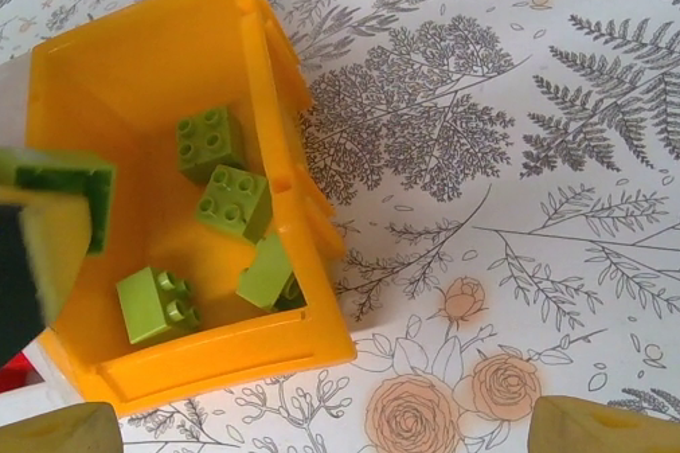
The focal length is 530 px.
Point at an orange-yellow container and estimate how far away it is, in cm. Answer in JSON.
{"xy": [202, 46], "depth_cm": 26.8}
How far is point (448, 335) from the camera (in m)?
0.23
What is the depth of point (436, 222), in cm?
24.6
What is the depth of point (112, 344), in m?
0.24
